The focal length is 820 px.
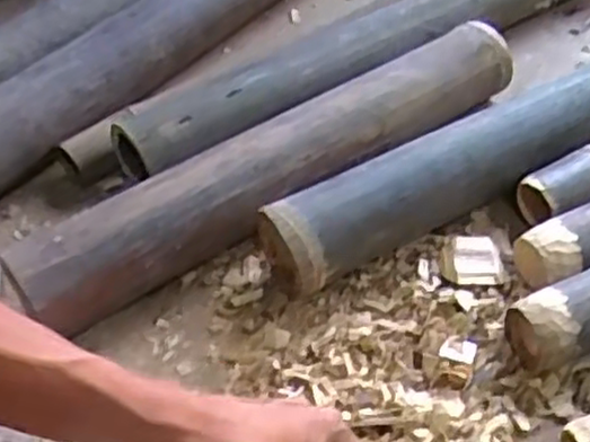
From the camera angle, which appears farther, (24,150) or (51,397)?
(24,150)

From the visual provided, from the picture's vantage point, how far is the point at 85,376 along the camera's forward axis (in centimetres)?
36.8

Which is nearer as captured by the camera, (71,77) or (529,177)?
(529,177)

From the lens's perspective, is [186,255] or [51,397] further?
[186,255]

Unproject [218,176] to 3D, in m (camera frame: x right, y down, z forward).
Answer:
(-0.061, -0.037, 0.689)

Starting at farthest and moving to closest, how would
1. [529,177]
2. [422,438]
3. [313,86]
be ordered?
[313,86] → [529,177] → [422,438]

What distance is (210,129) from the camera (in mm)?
740

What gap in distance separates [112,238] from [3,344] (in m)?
0.30

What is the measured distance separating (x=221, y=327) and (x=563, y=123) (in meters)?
0.34

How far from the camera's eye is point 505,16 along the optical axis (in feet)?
2.77

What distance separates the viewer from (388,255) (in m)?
0.69

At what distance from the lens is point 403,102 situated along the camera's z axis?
0.74m

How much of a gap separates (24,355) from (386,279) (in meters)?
0.37

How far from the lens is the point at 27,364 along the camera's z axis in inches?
14.06

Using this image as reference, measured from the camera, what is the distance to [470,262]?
66.9 centimetres

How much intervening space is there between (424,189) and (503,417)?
0.19 metres

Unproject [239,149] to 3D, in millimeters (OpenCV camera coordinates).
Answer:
(-45, -60, 705)

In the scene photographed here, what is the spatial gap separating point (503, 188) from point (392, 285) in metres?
0.13

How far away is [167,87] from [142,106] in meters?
0.05

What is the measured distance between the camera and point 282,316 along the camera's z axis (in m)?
0.68

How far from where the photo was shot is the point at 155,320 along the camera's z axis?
0.69 meters

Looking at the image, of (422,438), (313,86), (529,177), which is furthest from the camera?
(313,86)

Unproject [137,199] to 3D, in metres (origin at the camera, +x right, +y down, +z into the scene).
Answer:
(-0.124, -0.018, 0.687)
